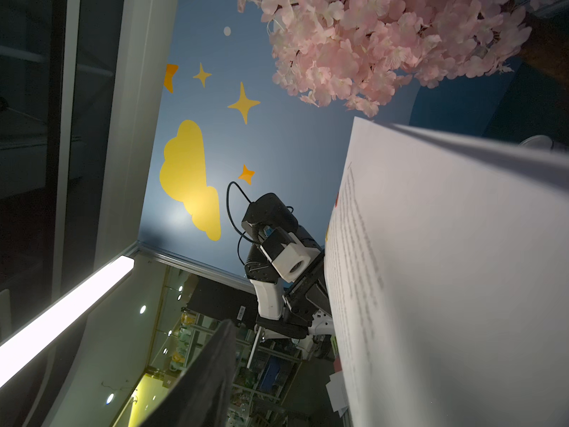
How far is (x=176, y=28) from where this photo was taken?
26.66 inches

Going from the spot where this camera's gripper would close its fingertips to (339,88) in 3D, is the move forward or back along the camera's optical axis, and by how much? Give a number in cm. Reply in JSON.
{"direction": "forward", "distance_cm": 27.9}

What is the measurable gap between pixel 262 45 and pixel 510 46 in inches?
22.55

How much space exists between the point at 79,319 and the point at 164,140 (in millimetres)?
509

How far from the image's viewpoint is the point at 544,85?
51.4cm

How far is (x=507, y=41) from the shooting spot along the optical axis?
33.8 centimetres

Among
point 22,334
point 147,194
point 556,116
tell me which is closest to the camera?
point 556,116

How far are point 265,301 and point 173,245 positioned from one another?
559 mm

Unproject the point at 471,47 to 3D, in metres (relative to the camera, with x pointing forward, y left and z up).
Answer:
(0.347, -0.292, 0.240)

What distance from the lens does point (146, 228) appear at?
89.8cm

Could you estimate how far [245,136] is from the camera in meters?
0.767

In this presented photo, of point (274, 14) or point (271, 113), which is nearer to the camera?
point (274, 14)

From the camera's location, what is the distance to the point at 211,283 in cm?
105.8

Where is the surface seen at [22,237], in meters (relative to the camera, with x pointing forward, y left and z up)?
(1.980, 2.057, -0.175)

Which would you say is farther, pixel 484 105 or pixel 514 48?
pixel 484 105

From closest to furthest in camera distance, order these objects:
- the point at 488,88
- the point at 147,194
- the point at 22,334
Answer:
the point at 22,334 < the point at 488,88 < the point at 147,194

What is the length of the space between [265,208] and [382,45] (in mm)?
281

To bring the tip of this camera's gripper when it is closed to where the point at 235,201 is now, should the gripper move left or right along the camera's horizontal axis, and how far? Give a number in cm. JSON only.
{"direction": "left", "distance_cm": 17.4}

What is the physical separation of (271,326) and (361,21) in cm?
53.7

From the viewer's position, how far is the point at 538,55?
0.367m

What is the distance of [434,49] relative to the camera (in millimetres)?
352

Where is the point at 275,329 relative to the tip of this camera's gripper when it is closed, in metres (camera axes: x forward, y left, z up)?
(0.439, 0.024, -0.188)

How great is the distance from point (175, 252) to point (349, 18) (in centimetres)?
87.9

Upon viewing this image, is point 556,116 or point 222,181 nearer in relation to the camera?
point 556,116

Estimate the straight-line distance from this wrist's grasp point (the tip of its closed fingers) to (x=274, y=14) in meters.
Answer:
0.411

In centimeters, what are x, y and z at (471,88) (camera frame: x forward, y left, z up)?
(65.1, -54.0, 33.7)

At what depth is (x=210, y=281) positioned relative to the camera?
41.67 inches
